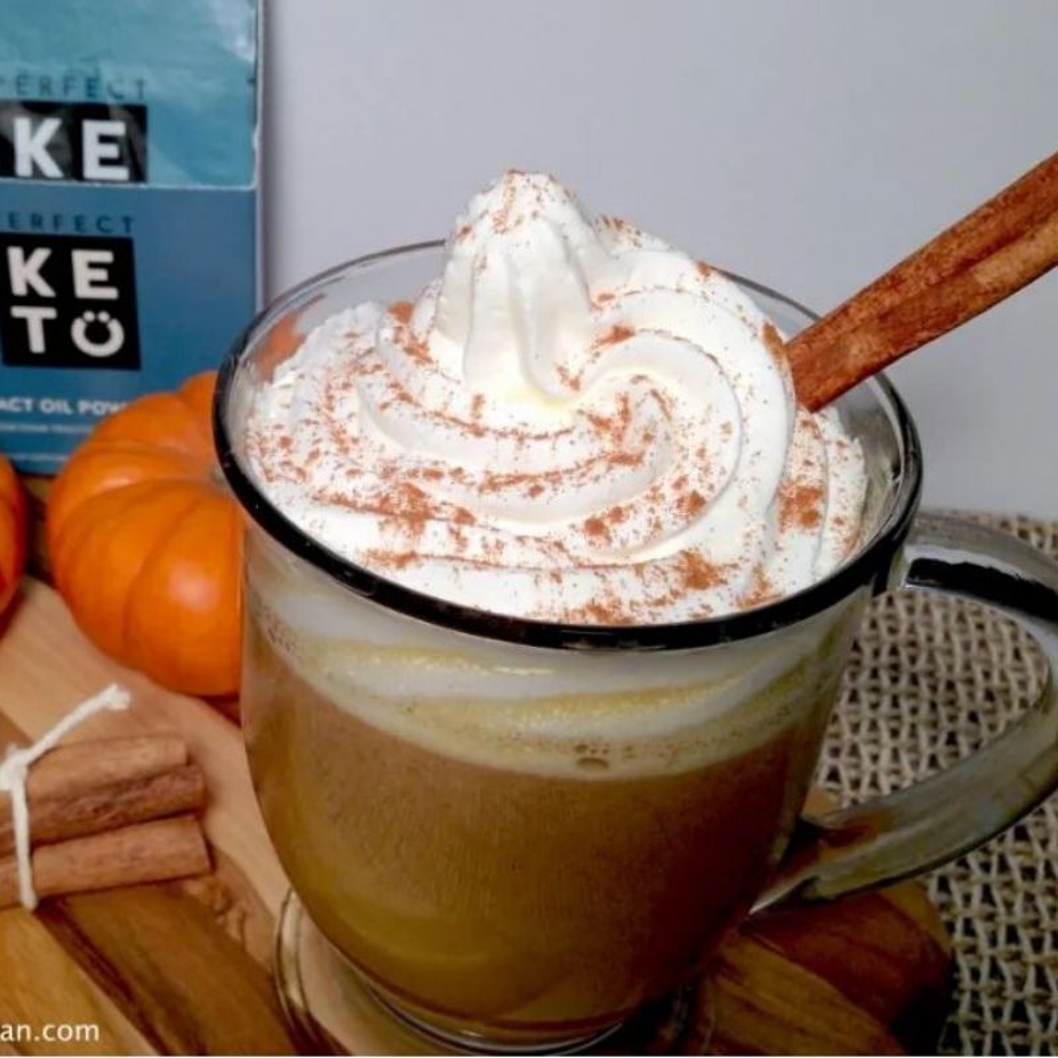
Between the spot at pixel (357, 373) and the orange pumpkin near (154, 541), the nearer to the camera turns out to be the spot at pixel (357, 373).
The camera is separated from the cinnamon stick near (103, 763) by 35 cm.
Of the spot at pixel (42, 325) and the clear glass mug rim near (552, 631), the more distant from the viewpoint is the spot at pixel (42, 325).
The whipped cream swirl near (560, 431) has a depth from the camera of 28 cm.
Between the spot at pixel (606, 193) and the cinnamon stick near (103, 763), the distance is 15 cm.
